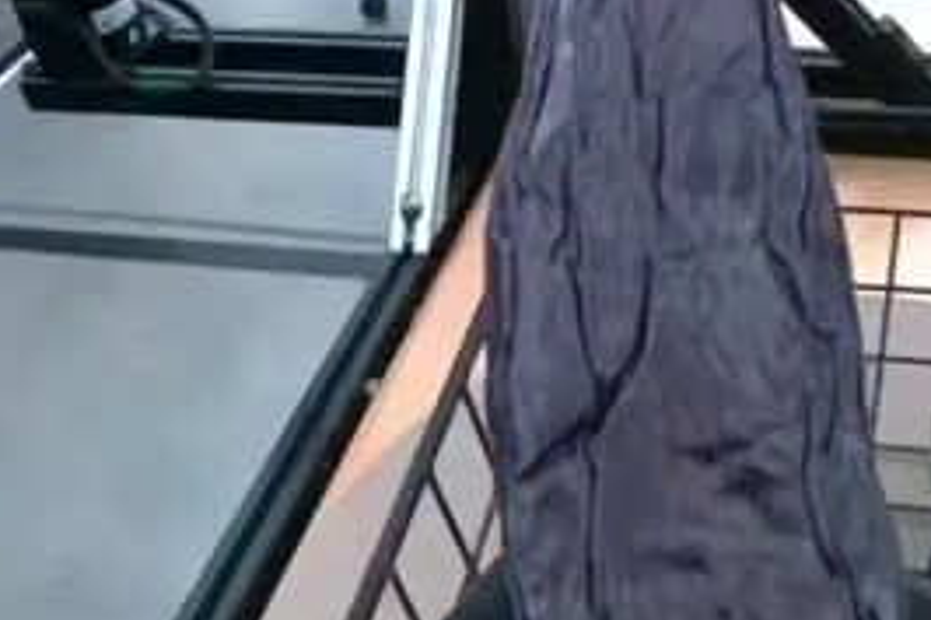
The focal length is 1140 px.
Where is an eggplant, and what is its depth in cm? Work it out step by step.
Pixel: (691, 390)
Edges: (496, 440), (862, 406)
Apparent size = sqrt((862 - 496)^2 + (440 - 406)^2) = 368 px
Real size: about 2.8 cm
Distance from the camera = focal length * real size / apparent size = 1140 * 2.8 / 368 = 8.7 cm
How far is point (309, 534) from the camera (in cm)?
41.3
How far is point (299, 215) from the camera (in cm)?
213.4
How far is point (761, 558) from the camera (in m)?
0.08
